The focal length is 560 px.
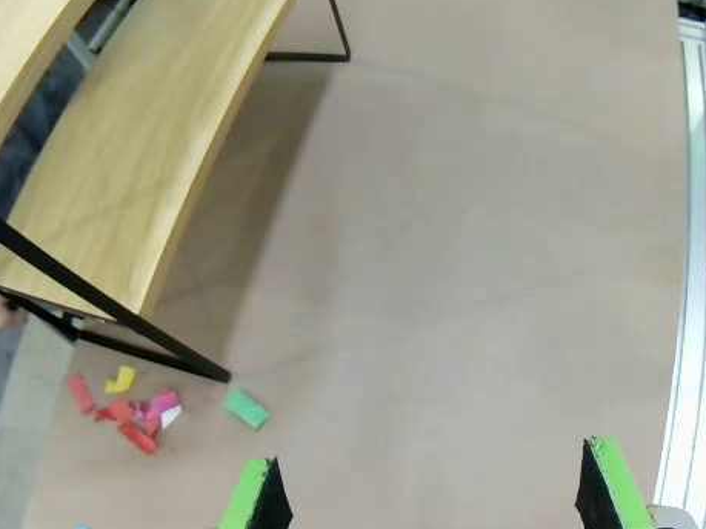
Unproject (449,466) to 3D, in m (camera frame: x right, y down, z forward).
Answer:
(0.079, 0.168, 0.438)

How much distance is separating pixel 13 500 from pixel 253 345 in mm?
1551

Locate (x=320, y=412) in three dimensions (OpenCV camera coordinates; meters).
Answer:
(-0.029, 0.131, 0.481)

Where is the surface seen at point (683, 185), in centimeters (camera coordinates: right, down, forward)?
(33.5, -8.5, 49.7)

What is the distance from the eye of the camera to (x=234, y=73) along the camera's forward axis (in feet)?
1.492

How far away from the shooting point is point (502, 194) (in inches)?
21.00

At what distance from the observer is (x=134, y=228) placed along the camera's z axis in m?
0.409

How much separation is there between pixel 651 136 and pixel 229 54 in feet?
1.422

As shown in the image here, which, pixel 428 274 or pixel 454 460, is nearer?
pixel 454 460

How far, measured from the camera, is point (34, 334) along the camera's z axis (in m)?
1.703

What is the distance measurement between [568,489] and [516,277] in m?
0.196

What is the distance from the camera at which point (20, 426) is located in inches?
61.89

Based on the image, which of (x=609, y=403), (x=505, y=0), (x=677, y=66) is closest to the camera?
(x=609, y=403)

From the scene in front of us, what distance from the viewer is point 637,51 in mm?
580

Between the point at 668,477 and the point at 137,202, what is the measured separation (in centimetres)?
59.1

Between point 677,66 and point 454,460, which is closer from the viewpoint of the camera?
point 454,460

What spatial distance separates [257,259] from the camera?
0.563m

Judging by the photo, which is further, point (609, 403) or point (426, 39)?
point (426, 39)

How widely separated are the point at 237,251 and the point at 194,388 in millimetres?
147

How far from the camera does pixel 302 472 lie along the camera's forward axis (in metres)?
0.462

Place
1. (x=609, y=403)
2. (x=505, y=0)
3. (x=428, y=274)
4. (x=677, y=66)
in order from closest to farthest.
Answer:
(x=609, y=403)
(x=428, y=274)
(x=677, y=66)
(x=505, y=0)

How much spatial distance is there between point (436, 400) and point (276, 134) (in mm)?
352

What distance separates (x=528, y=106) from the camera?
57.2 centimetres
